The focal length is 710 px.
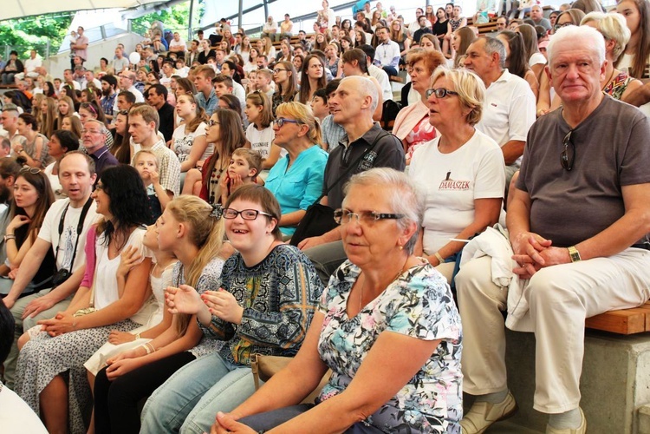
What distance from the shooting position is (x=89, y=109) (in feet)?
30.4

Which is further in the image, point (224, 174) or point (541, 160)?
point (224, 174)

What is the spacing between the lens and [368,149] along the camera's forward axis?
397 cm

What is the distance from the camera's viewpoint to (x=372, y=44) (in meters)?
13.1

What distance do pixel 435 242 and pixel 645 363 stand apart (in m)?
1.08

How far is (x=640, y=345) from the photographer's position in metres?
2.59

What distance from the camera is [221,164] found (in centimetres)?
580

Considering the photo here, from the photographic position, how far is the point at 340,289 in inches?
89.8

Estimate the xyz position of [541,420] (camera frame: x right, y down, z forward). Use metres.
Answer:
(0.87, 0.82, 2.86)

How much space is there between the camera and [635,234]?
2.58 meters

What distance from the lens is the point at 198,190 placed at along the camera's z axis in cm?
599

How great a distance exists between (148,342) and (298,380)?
141 cm

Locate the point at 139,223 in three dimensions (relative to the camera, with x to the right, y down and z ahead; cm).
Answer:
(-108, 4, 412)

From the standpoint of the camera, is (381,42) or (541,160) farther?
(381,42)

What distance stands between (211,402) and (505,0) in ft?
44.0

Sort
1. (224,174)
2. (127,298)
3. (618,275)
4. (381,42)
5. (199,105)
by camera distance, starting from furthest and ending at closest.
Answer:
(381,42)
(199,105)
(224,174)
(127,298)
(618,275)

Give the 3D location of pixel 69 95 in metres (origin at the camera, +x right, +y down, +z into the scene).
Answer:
(-5.00, -2.38, 13.88)

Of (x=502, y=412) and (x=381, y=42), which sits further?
(x=381, y=42)

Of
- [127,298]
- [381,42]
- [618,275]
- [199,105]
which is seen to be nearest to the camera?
[618,275]

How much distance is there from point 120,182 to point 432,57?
2.20m

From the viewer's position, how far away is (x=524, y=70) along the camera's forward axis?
16.7 ft

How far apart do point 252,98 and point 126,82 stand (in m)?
7.67

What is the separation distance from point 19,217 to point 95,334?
191cm
